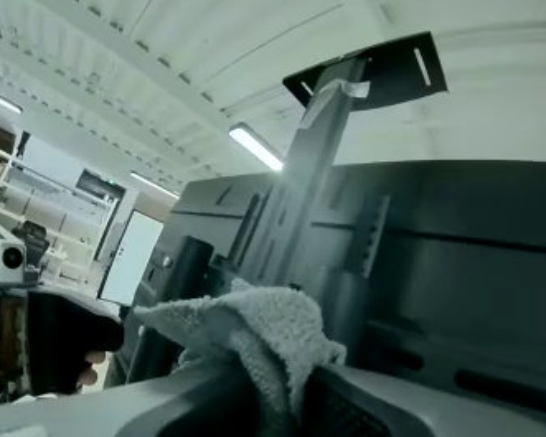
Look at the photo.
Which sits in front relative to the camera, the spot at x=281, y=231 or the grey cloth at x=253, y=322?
grey cloth at x=253, y=322
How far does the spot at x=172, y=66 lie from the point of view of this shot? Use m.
1.939
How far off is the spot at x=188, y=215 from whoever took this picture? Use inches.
25.9
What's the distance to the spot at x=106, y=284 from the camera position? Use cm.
195.4
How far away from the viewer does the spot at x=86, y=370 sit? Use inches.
6.1
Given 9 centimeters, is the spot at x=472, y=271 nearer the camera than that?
no
